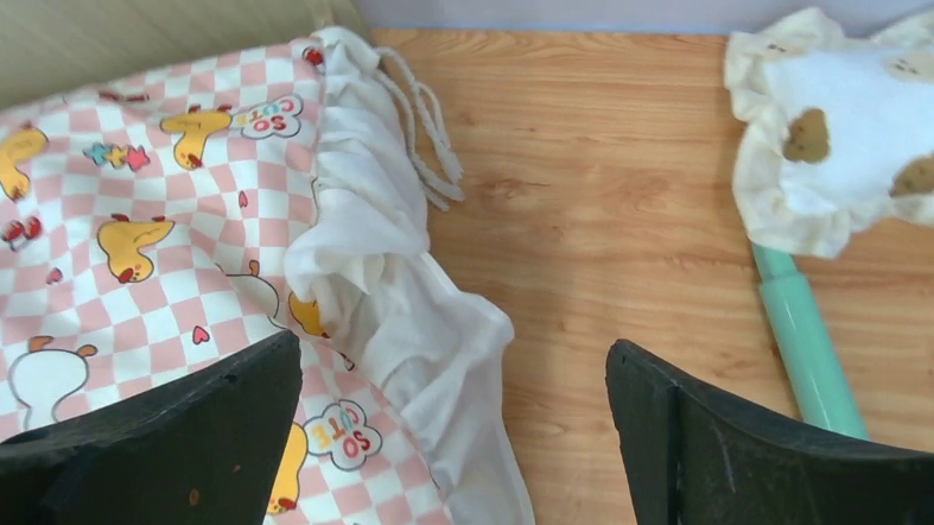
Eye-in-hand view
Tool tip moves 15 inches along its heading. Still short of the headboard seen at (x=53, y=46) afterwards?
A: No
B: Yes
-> A
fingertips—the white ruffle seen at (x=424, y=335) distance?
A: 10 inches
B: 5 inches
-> B
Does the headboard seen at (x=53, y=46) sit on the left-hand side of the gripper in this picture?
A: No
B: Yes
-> B
